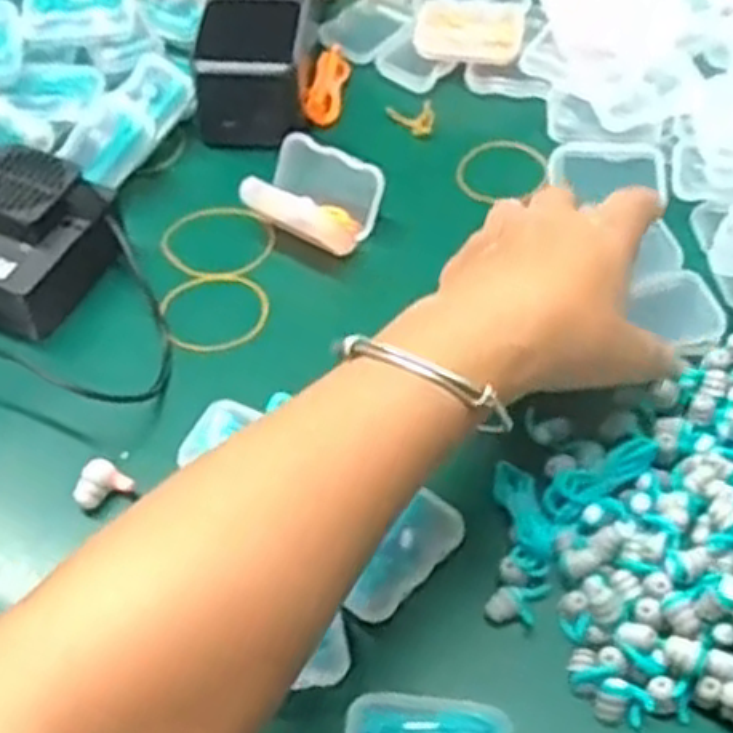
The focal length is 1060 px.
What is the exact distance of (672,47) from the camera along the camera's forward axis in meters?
0.546

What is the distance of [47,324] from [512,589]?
0.235 m

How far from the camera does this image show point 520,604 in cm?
37.9

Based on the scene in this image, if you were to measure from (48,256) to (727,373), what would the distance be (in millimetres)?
291

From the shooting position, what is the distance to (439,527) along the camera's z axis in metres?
0.393

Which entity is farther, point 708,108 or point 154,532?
point 708,108

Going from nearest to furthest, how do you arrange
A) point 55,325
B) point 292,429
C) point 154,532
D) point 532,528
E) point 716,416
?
point 154,532, point 292,429, point 532,528, point 716,416, point 55,325

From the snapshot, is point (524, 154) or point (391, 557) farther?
point (524, 154)

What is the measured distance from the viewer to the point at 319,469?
290mm

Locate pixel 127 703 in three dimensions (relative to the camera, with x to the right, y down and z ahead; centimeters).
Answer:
(-5.4, 7.6, 23.4)

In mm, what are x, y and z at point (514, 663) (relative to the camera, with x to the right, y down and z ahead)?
(71, 141, 498)

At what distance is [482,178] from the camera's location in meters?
0.534

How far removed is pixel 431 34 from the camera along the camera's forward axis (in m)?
0.574

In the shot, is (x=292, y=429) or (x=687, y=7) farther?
(x=687, y=7)

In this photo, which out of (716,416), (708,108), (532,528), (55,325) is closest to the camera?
(532,528)

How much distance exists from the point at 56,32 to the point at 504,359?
0.319 metres

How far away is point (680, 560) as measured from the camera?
1.188ft

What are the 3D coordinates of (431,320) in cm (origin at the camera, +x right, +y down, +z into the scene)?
(2.2, -1.5, 35.7)

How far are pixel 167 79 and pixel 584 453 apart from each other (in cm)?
28.2

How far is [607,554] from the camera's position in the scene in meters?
0.385

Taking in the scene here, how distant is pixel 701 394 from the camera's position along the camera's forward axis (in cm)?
43.5

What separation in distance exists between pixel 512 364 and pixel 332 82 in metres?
0.268
